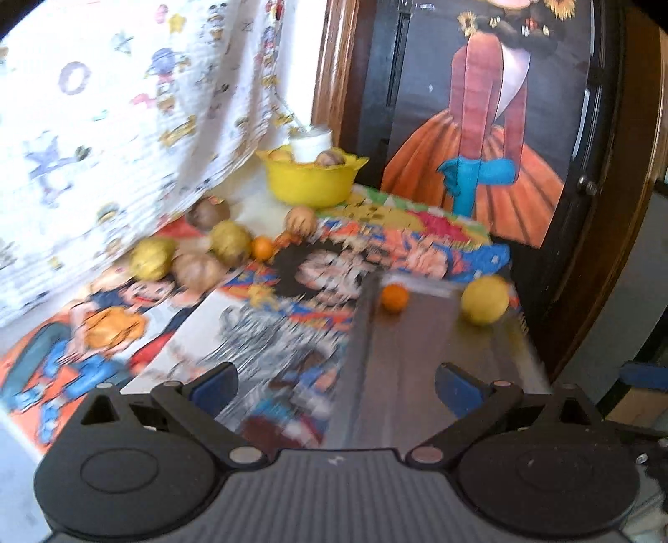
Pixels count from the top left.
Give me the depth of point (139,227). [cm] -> That's 31.4 centimeters.
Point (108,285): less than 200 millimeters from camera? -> No.
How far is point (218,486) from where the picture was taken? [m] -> 0.047 meters or so.
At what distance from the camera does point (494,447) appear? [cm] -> The depth is 5.5 centimeters.
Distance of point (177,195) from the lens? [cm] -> The camera is 37.4 centimeters from point (177,195).
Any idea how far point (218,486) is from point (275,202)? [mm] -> Best guess: 589 millimeters.
